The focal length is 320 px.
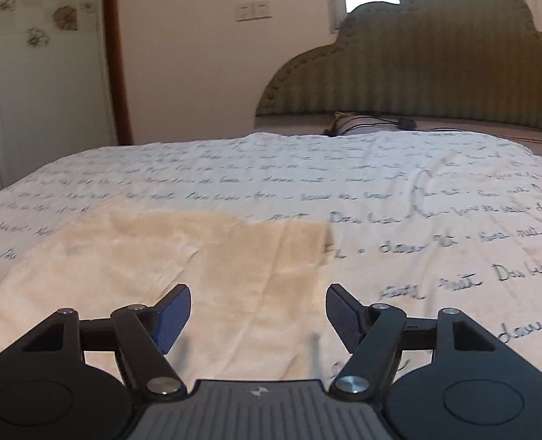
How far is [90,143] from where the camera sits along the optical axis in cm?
139.4

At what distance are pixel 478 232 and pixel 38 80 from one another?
150.3 cm

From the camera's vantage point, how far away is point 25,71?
901 mm

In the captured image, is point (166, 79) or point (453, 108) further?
point (166, 79)

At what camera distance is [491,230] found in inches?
11.87

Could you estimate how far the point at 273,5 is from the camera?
4.244ft

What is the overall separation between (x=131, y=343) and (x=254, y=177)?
452mm

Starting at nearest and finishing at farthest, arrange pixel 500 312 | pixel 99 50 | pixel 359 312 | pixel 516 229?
pixel 359 312 → pixel 500 312 → pixel 516 229 → pixel 99 50

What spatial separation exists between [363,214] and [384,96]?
122.4cm

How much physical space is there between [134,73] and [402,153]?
1.52 m

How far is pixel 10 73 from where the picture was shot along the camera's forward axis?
82.5cm

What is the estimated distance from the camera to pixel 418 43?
122.0cm

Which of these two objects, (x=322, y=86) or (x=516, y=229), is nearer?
(x=516, y=229)

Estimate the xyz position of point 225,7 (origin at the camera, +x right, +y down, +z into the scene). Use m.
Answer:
(-0.218, -1.047, 1.323)

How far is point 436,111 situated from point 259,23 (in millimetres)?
950

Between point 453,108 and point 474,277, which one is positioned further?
point 453,108

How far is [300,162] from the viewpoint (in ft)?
1.88

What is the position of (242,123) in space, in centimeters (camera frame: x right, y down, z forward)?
(-14.3, -48.5, 156.2)

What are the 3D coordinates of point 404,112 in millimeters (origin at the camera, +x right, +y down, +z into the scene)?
(637, -506, 1377)

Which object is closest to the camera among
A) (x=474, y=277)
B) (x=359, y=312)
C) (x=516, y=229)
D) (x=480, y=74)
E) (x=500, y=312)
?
(x=359, y=312)

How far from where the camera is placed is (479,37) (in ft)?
3.73

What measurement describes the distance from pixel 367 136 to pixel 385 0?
1.05 meters

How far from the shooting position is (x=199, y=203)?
43.4cm
